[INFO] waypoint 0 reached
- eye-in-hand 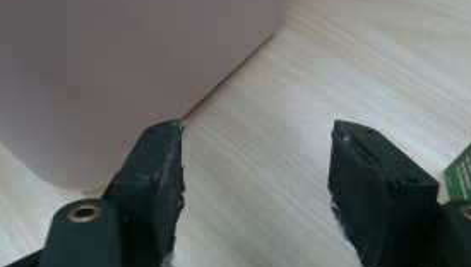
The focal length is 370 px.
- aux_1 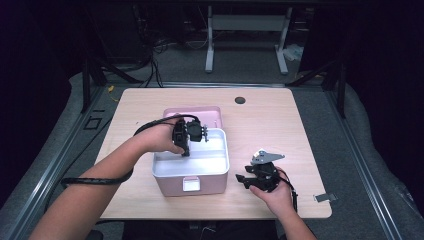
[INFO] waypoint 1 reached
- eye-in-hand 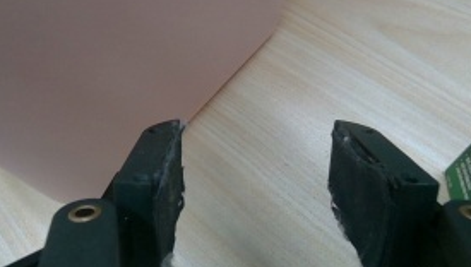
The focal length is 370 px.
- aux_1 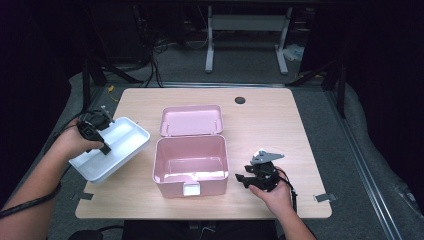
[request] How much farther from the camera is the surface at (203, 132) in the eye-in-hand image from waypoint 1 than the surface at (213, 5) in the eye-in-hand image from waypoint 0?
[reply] 1.3 inches
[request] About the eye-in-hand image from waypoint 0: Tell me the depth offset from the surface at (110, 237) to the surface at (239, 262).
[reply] about 3.3 inches
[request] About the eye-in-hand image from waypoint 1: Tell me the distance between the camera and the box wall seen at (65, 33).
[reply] about 3.7 inches
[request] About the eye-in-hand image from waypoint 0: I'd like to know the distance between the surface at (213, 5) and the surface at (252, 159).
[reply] about 2.6 inches
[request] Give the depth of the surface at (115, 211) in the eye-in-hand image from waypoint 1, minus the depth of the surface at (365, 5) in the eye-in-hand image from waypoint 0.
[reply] -5.3 inches
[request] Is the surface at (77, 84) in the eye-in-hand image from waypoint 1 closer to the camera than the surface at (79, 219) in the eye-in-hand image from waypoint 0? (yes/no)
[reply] no
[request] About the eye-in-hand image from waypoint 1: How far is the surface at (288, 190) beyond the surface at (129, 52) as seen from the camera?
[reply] about 1.5 inches
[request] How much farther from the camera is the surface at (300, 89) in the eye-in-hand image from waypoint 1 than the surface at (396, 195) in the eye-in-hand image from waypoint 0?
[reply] 4.3 inches
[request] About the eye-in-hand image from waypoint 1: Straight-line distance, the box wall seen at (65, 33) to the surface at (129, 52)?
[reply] about 1.0 inches
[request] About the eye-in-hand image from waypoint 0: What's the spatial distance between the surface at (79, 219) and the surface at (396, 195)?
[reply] about 2.3 inches
